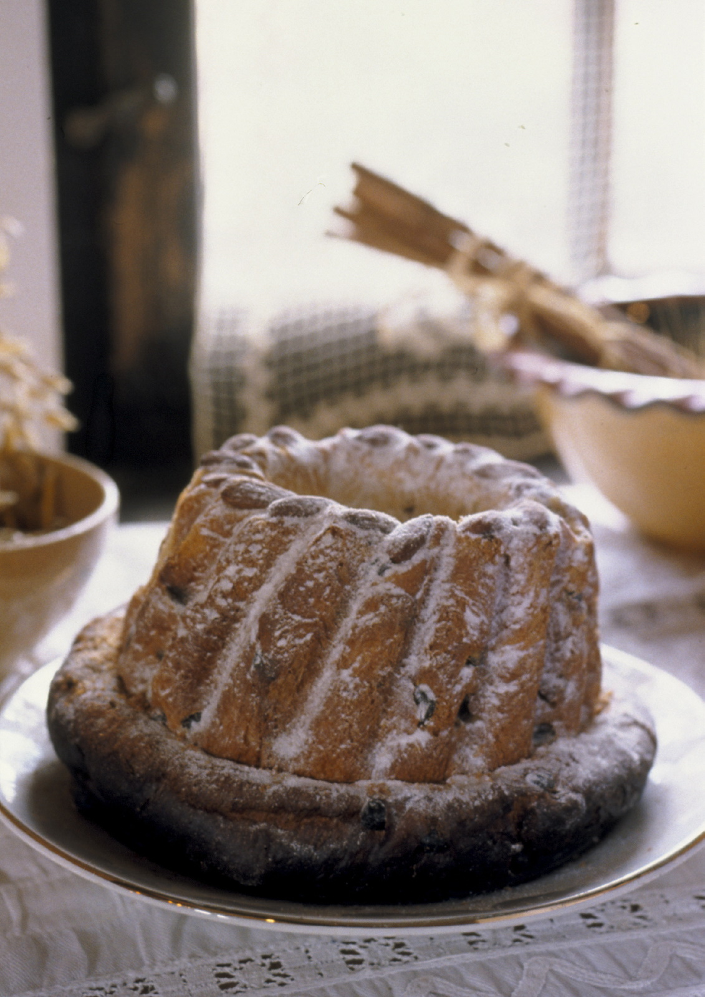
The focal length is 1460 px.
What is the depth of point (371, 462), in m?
0.72
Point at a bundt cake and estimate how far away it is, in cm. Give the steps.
Location: (357, 675)
Opposite edges: (53, 690), (596, 665)
Size in pixels = sqrt((596 - 53)^2 + (690 - 665)^2) = 544 px
Actual size ≈ 22.5 cm
Distance from the camera = focal length * actual size / size in pixels = 1460 * 22.5 / 544 = 60.4 cm
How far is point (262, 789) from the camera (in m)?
0.57
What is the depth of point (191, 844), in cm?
56.9
